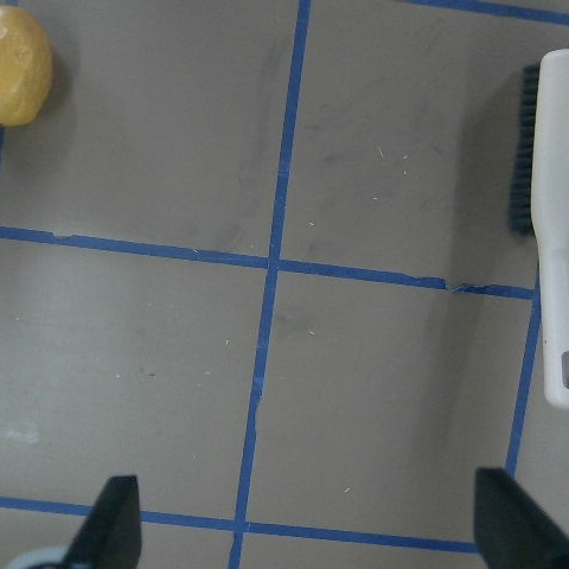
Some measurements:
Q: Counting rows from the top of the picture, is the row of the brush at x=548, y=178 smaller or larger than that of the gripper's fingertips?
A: Smaller.
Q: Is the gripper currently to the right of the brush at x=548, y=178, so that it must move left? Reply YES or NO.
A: NO.
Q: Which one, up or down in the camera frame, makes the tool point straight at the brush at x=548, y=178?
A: up
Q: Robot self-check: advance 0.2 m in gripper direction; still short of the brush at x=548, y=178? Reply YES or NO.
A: YES.
